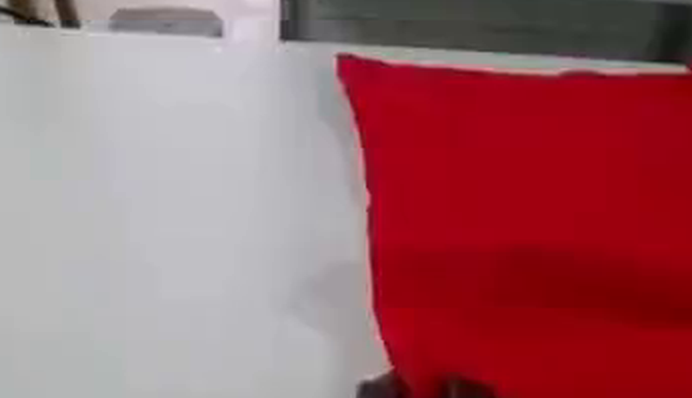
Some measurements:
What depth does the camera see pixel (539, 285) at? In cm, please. ~27.7 cm
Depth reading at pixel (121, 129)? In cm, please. ~39.1 cm
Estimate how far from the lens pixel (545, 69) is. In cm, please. ~54.1 cm
